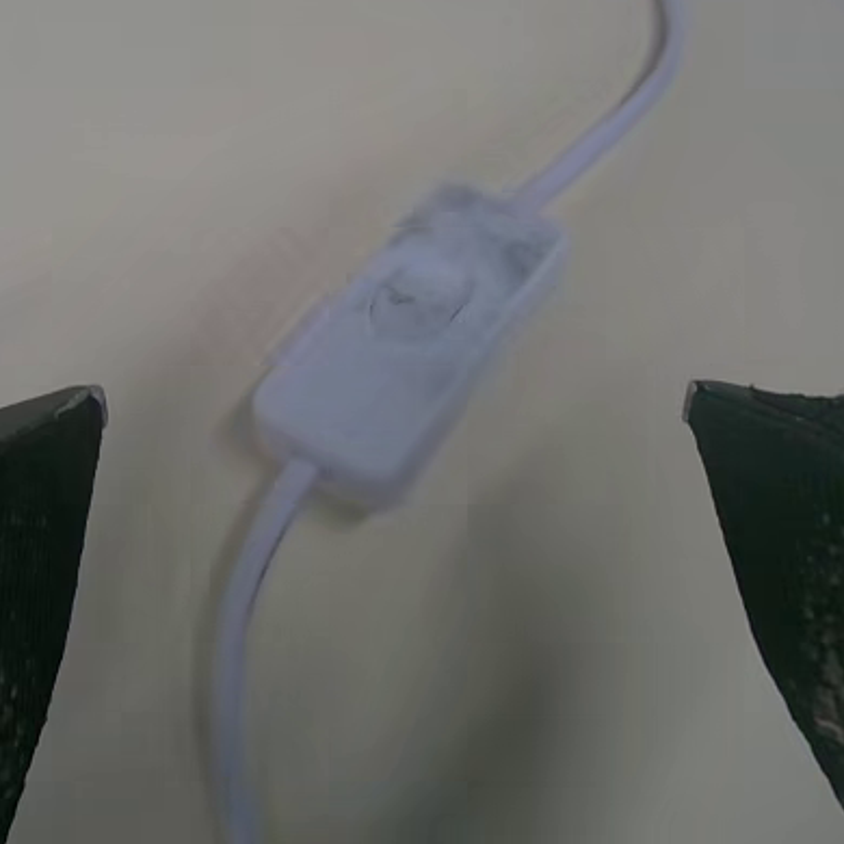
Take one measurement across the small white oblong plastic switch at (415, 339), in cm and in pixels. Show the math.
Actual size ≈ 2.5 cm
Opposite edges: (345, 288), (473, 381)
Size in the image = √((473 − 345)² + (381 − 288)²) = 158 px
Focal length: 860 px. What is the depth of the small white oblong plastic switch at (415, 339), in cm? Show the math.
Distance = focal length × actual size / size in the image = 860 × 2.5 / 158 = 13.6 cm
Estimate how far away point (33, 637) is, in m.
0.080
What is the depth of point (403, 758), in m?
0.117
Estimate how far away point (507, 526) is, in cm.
13.2
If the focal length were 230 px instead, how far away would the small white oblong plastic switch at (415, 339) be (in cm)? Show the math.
Distance = focal length × actual size / size in the image = 230 × 2.5 / 158 = 3.6 cm
